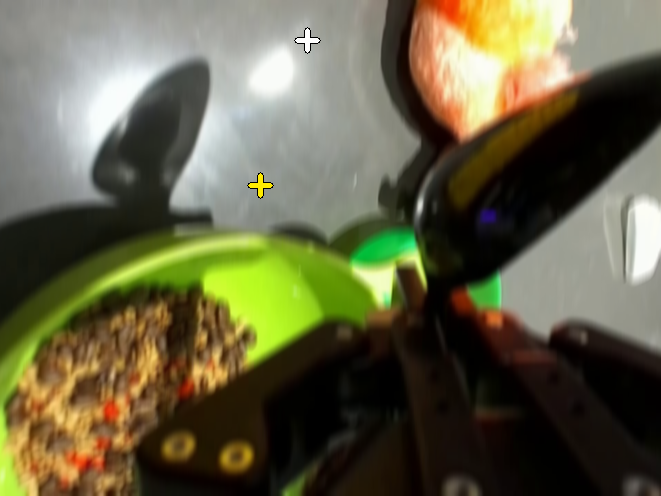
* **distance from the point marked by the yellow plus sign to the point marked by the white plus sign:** 7.9 cm
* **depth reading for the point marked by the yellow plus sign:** 26.7 cm
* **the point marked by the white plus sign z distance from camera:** 26.4 cm
